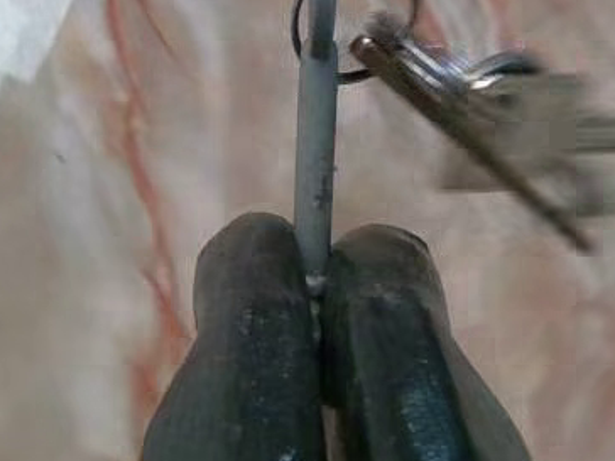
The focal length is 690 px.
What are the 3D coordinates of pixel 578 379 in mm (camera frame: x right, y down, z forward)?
(140, 77, 364)

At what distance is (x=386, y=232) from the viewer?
3.65 inches

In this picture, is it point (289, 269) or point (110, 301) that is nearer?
point (289, 269)

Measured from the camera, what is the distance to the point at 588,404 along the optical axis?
0.37 metres

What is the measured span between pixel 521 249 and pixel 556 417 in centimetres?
8.3

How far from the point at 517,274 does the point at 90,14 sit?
23.8cm

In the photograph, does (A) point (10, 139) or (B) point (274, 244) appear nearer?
(B) point (274, 244)

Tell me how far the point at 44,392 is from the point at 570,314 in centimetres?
30.0

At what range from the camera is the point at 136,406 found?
0.552 feet

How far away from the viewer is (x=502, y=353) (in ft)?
1.02

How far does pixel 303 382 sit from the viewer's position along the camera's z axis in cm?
6.3

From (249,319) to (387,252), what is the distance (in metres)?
0.02

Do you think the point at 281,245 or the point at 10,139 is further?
the point at 10,139

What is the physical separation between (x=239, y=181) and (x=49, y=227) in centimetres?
6.7

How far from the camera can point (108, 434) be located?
161 millimetres

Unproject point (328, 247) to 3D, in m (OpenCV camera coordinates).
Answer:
(0.003, 0.002, 0.092)

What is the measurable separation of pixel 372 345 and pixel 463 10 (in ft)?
1.11

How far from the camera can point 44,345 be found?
154 millimetres

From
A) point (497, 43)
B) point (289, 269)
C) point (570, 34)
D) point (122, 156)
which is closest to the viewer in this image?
point (289, 269)

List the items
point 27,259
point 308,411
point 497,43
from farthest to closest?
point 497,43, point 27,259, point 308,411

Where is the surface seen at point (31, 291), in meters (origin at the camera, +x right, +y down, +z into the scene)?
(-0.065, 0.014, 0.154)

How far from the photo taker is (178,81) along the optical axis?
20.4 cm

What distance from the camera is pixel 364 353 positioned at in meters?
0.07
